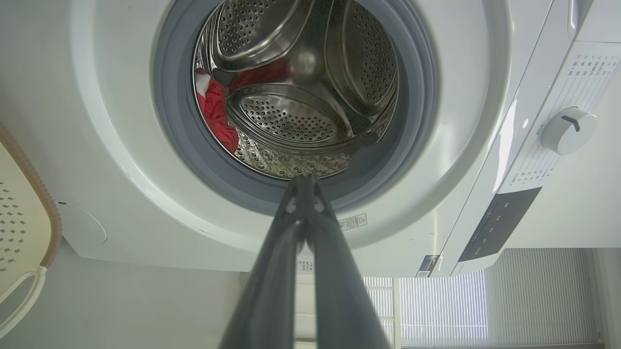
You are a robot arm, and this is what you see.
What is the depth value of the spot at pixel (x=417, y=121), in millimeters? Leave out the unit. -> 293
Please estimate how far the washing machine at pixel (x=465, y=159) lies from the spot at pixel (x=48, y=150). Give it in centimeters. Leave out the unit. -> 57.5
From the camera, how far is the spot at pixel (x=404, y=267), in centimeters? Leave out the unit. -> 42.3
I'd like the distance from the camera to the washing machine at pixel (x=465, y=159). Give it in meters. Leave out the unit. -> 0.308
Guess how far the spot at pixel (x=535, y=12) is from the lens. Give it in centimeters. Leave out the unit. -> 21.6
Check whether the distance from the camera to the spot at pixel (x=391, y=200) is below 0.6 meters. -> Yes
